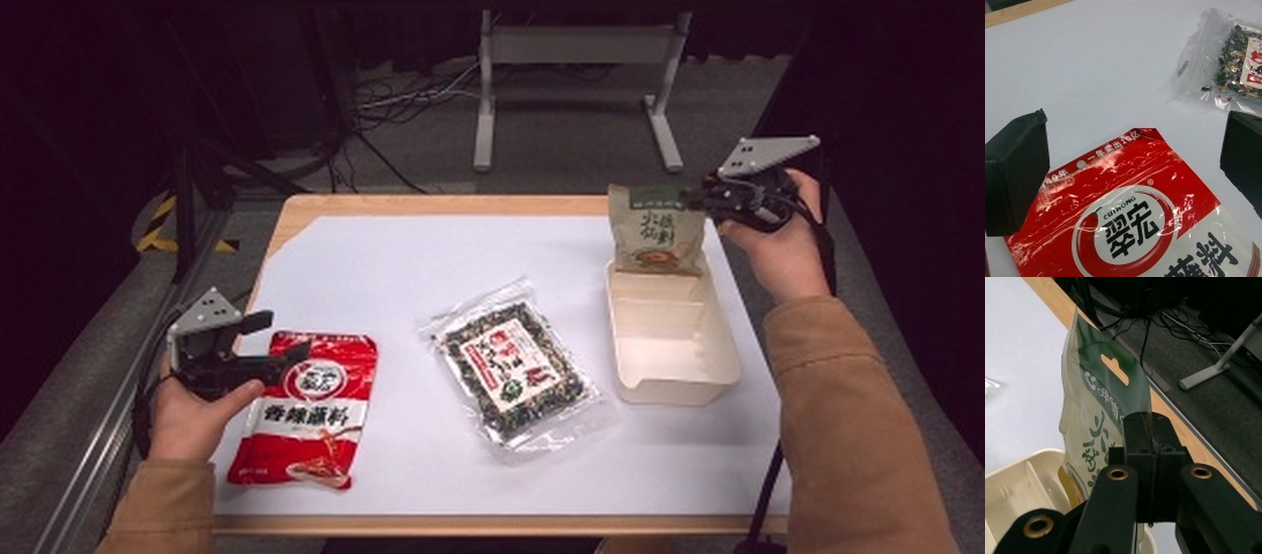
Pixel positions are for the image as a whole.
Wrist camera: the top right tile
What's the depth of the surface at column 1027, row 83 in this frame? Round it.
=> 28 cm
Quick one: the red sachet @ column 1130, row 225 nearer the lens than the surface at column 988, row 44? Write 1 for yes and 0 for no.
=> 1
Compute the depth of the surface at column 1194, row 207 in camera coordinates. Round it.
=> 20 cm
